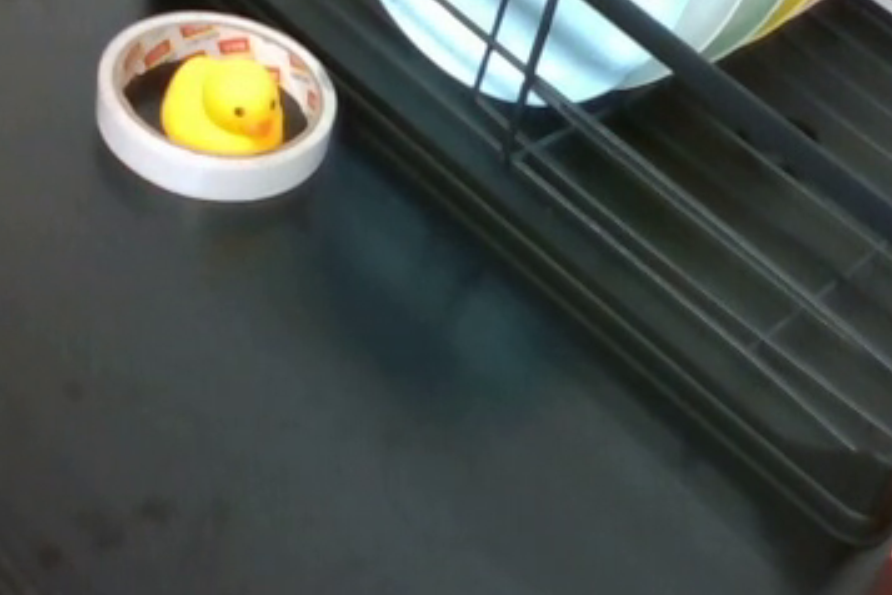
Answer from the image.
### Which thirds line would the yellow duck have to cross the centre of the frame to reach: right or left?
Right.

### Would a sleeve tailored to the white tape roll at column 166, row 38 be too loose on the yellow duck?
Yes.

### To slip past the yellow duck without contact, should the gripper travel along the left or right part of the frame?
Right.

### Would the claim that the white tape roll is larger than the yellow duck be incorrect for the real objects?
No.

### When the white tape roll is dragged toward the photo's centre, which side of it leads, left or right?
Right.

